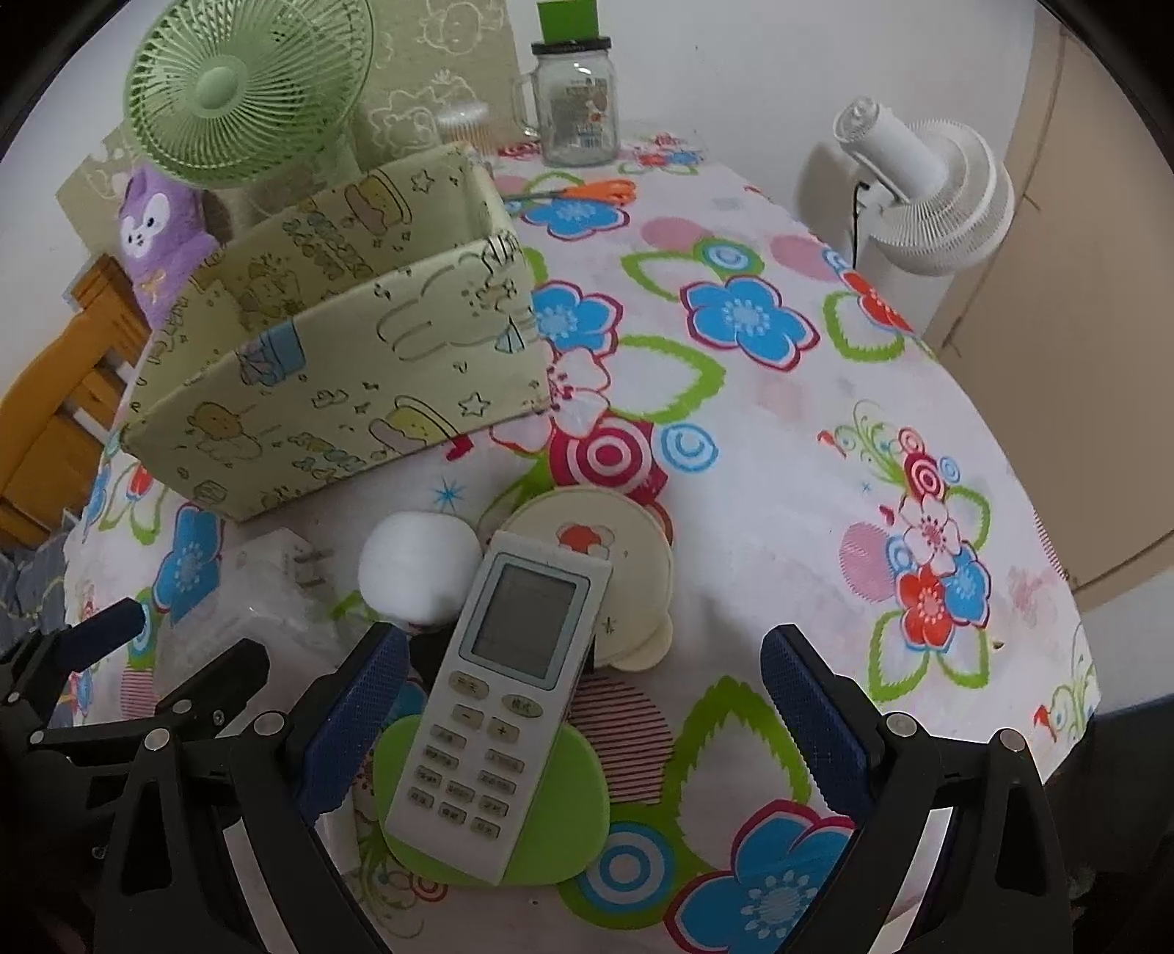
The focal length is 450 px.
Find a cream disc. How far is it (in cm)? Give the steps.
Position in the image: (624, 558)
Endpoints: (551, 491), (670, 646)
Apparent size = √((670 − 551)² + (646 − 491)²) = 195 px
Real size ≈ 7.9 cm
Depth = focal length × real size ÷ apparent size = 450 × 7.9 ÷ 195 = 18.2 cm
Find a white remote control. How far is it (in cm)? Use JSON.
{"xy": [507, 683], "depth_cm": 13.6}
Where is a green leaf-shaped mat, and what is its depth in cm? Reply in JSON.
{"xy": [566, 808], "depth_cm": 13.3}
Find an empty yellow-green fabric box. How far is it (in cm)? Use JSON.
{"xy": [331, 368], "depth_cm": 14.3}
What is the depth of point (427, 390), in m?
0.175
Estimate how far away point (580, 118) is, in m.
0.300
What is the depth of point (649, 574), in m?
0.172
